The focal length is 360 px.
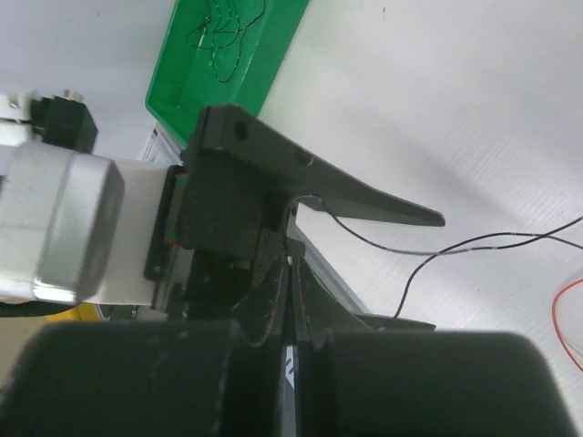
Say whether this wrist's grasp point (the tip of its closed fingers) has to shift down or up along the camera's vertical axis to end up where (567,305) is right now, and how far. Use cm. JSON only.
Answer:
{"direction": "down", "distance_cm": 5.1}

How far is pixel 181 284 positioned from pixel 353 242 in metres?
0.308

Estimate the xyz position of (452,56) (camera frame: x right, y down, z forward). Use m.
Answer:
(0.160, -0.167, 0.354)

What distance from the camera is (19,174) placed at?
104 millimetres

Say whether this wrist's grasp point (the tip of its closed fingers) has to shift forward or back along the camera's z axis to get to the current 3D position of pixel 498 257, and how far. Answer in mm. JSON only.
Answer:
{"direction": "forward", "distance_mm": 175}

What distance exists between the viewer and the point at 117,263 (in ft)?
0.477

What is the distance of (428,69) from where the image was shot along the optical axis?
1.212 feet

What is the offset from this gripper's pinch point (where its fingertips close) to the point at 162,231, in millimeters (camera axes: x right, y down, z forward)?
(-55, -14, 3)

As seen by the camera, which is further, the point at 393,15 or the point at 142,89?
the point at 142,89

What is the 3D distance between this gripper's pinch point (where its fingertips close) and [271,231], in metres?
0.030

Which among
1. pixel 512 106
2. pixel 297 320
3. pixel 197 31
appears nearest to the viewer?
pixel 297 320

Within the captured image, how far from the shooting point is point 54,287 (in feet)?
0.353

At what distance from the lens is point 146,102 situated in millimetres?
643

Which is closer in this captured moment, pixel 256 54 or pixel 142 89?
pixel 256 54

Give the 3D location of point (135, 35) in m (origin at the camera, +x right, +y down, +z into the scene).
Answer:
(-0.272, -0.325, 0.608)

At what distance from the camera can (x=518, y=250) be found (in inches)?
12.39

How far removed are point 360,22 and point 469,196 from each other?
0.811ft

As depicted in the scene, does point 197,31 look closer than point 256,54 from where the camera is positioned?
No

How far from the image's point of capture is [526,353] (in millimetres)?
32

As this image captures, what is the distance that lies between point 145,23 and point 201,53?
103 mm

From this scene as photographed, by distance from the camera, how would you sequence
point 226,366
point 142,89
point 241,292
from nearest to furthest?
point 226,366
point 241,292
point 142,89

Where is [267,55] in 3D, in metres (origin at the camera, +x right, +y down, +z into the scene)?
(-0.035, -0.231, 0.485)

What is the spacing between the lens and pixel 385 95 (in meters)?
0.401

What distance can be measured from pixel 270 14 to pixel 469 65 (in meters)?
0.255

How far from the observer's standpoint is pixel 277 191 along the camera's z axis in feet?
0.565

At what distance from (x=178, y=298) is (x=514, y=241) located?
302mm

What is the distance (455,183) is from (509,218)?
5.9 cm
